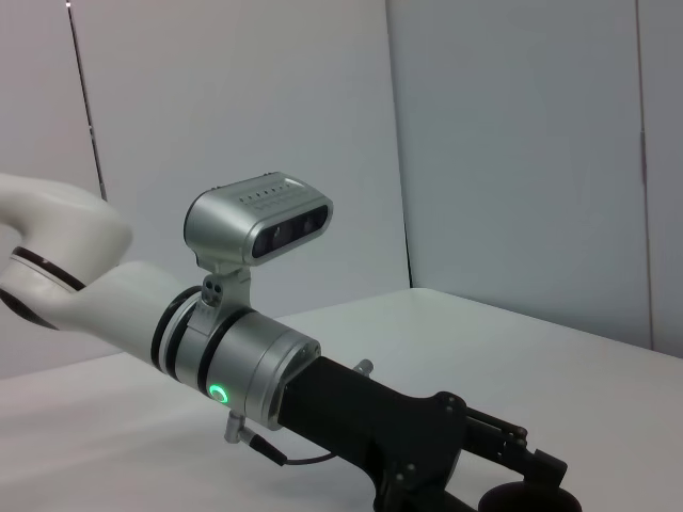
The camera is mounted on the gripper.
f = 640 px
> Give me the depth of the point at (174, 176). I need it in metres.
Depth: 0.782m.
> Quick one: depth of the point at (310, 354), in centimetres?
About 37.1cm.
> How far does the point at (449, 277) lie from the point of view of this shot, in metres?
I'd say 0.881m.
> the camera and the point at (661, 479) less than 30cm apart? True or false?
False
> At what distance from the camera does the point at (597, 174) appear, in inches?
Roughly 25.3in from the viewpoint.
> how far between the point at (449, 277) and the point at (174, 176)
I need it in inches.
About 15.1in apart.
